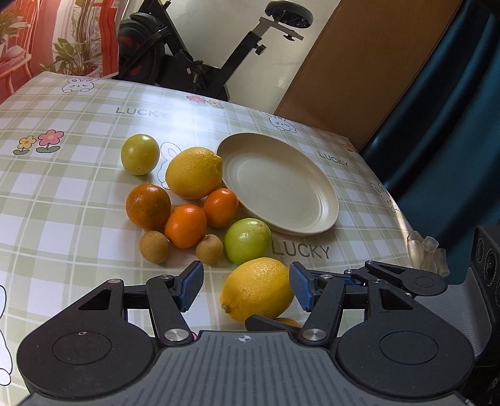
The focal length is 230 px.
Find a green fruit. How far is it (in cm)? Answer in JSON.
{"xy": [247, 240], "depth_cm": 21.0}
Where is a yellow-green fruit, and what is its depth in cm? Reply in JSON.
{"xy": [140, 154], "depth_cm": 22.6}
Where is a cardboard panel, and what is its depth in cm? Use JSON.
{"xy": [359, 69], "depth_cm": 53.0}
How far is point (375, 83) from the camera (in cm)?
54.2
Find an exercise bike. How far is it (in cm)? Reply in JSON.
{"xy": [200, 62], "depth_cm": 79.5}
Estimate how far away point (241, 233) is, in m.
0.21
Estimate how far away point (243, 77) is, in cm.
117.7
